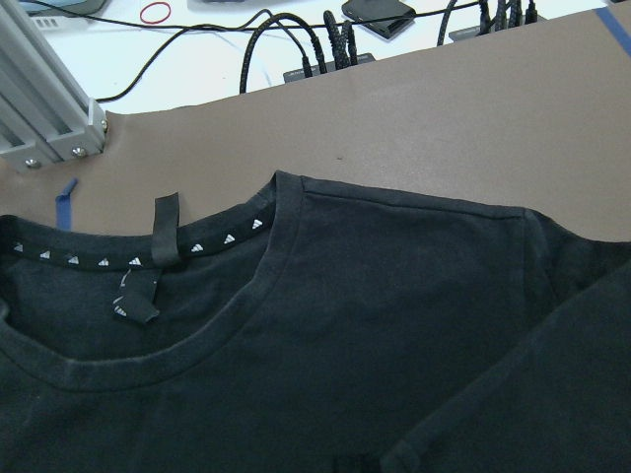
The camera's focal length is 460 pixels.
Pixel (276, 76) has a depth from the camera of 492 millimetres.
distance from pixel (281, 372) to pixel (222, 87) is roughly 359 millimetres
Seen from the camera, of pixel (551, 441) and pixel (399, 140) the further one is pixel (399, 140).
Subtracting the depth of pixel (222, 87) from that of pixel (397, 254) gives -237 millimetres.
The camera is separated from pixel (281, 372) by 235 millimetres.
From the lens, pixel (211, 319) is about 249 millimetres away.
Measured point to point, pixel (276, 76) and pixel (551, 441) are 418 millimetres apart.
